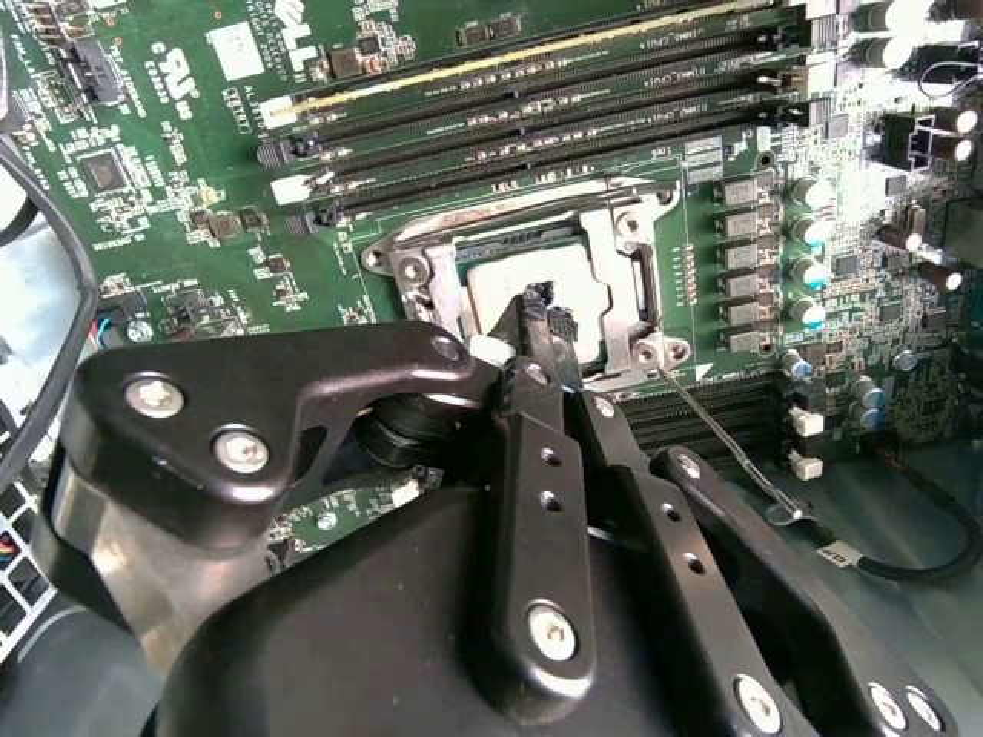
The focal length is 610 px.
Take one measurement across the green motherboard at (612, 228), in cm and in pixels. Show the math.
Real span ≈ 28.0 cm
Endpoints: (77, 228), (942, 228)
Apparent span = 942 - 77 = 865 px
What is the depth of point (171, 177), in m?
0.186
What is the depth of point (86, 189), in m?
0.187
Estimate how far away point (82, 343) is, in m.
0.181
